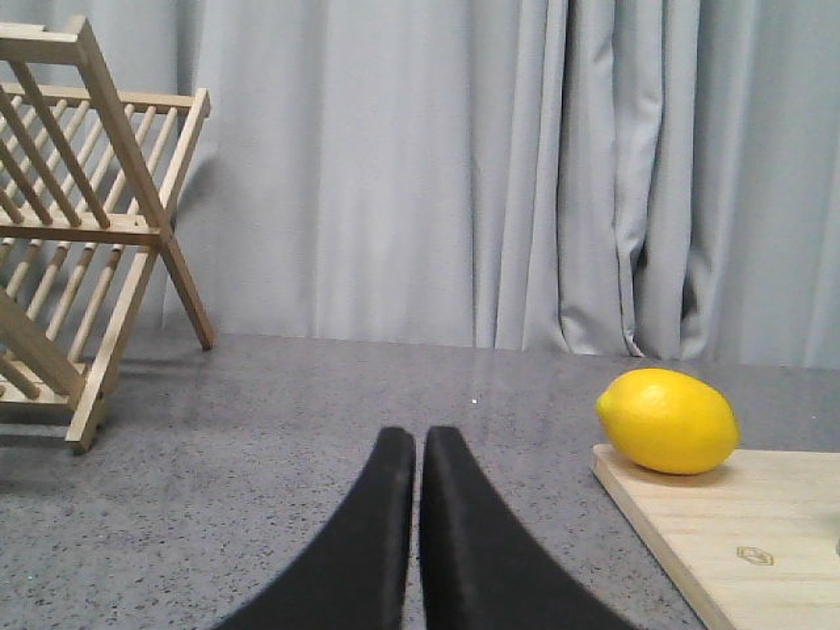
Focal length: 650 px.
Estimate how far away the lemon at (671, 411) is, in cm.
40.1
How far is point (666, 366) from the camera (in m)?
0.763
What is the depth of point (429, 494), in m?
0.099
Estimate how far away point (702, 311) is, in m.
0.786
